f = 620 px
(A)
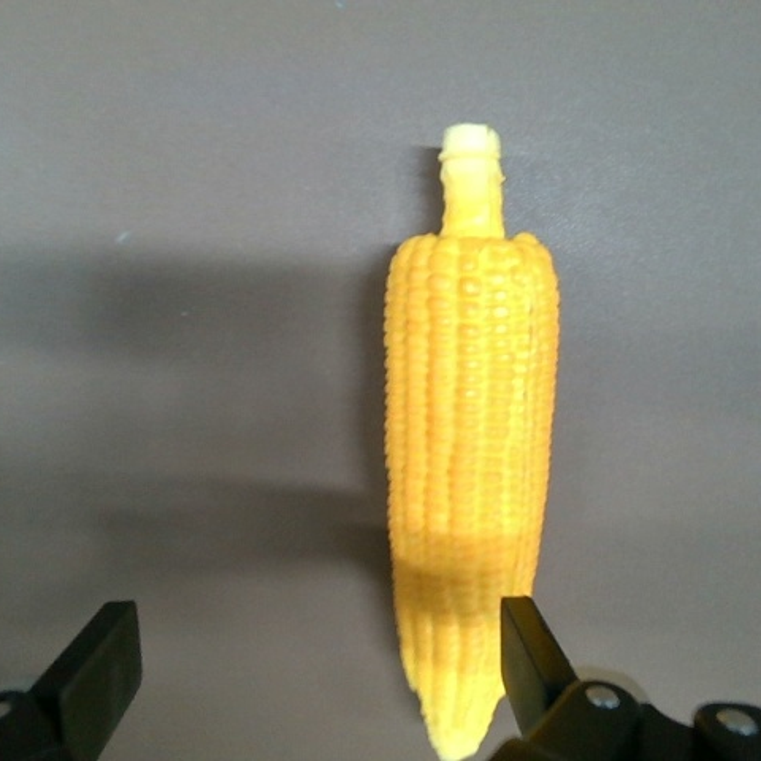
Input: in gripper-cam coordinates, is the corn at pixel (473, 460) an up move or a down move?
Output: Up.
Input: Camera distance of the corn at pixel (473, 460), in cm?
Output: 16.3 cm.
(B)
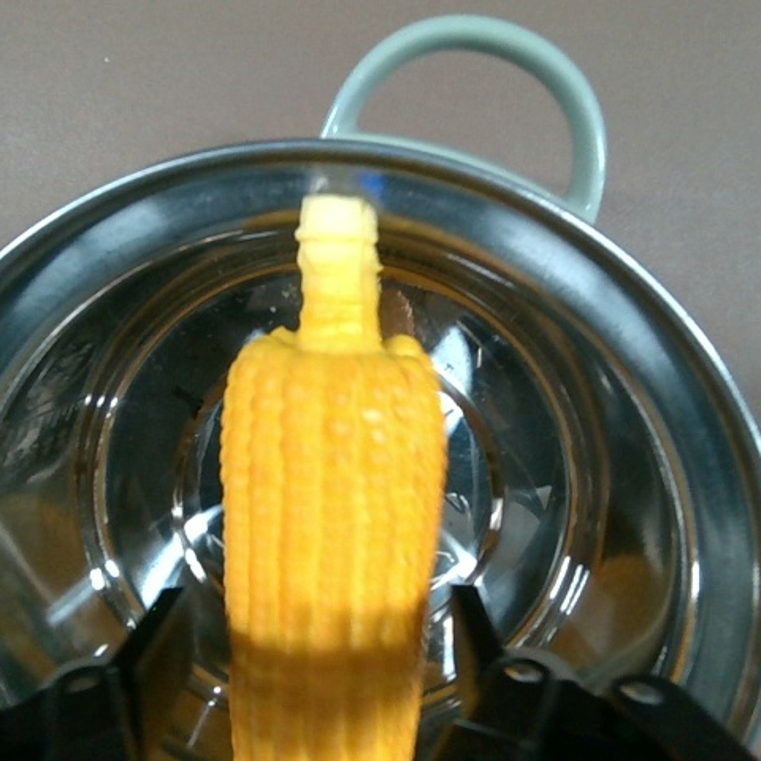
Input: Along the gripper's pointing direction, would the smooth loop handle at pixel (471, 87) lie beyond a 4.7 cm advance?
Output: Yes.
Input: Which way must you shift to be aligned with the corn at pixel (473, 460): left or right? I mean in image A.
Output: Right.
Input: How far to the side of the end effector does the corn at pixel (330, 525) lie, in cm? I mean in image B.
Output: 0.3 cm right.
